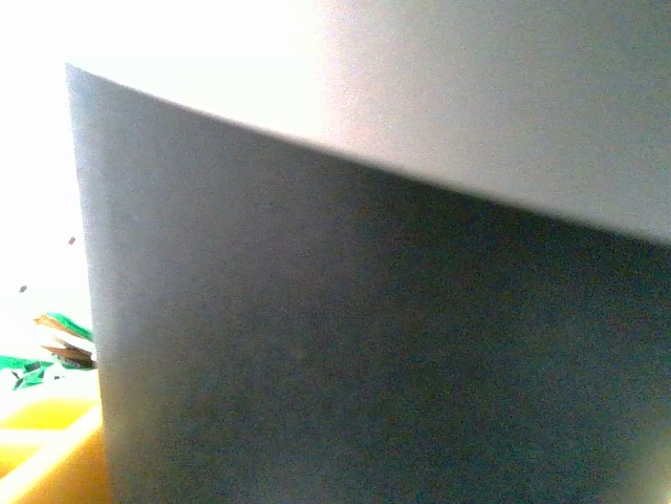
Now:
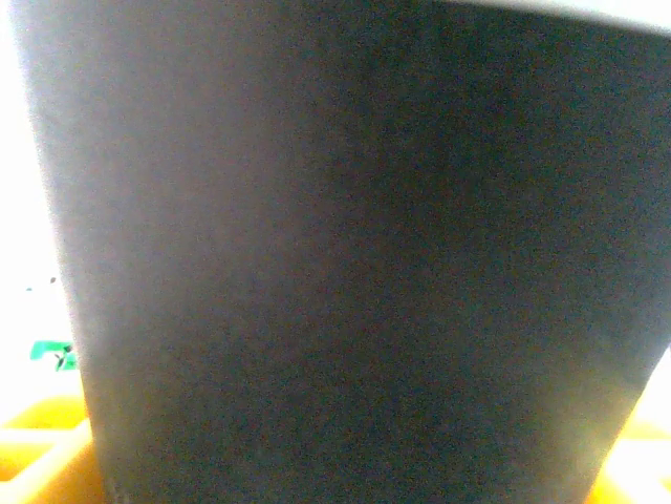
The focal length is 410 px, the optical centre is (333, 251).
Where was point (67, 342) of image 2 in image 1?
[31, 360]
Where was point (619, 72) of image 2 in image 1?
out of view
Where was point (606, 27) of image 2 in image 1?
out of view
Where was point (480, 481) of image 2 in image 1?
out of view
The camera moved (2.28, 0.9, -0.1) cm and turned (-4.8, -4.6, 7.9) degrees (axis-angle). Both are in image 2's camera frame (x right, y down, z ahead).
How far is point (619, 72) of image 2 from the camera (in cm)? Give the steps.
Match in image 1: out of view, so can't triangulate
Estimated depth ≈ 3.8 cm
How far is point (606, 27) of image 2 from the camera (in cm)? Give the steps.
Match in image 1: out of view, so can't triangulate
Estimated depth ≈ 3.7 cm
